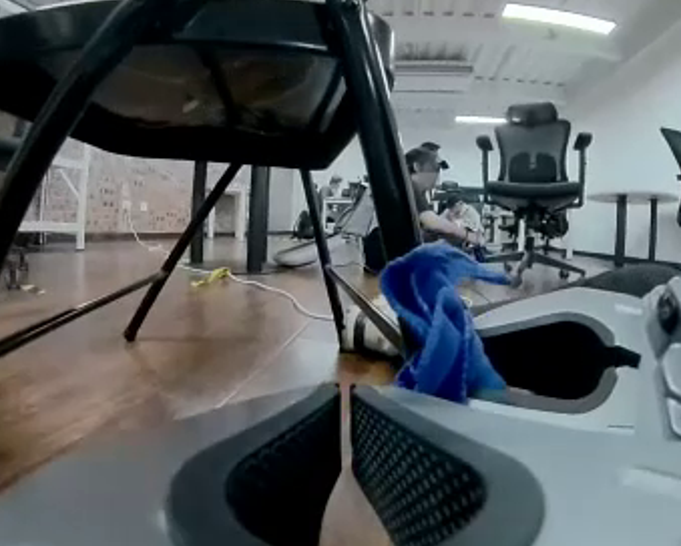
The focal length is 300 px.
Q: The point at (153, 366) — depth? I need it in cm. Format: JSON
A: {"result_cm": 46.9}
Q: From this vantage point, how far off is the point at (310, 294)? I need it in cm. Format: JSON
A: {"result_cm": 111.5}
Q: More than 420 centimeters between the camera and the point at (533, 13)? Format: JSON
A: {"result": false}
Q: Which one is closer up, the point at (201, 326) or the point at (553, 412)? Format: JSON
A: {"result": "point at (553, 412)"}
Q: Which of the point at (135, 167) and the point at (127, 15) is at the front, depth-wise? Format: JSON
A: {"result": "point at (127, 15)"}
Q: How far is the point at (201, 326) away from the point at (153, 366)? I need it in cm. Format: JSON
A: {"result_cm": 22.4}
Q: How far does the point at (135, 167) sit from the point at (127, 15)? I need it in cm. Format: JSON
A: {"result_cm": 345.9}
